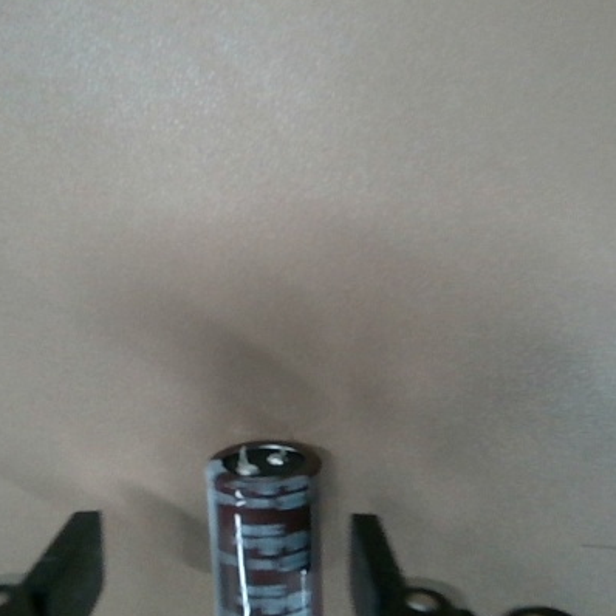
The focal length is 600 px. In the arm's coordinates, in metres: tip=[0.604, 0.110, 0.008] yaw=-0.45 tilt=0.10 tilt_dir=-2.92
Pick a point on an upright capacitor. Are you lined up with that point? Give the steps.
Upright capacitor: pixel (266, 542)
Where the gripper would land: (224, 559)
Gap right in the image ≈ 0.013 m
Gap up in the image ≈ 0.013 m
Image right, in the arm's axes = (cos(yaw), sin(yaw)) = (cos(-0.45), sin(-0.45)) = (0.900, -0.435)
Image up, in the arm's axes = (-sin(yaw), cos(yaw)) = (0.435, 0.900)
Move = gap right * image right + gap up * image up = 0.013 * (0.900, -0.435) + 0.013 * (0.435, 0.900) = (0.017, 0.006) m
New position = tip + move = (0.604, 0.110) + (0.017, 0.006) = (0.621, 0.116) m
Distance to move = sqrt(0.017^2 + 0.006^2) = 0.018 m
Lined up (within 0.02 m)? 0.018 < 0.02, so yes
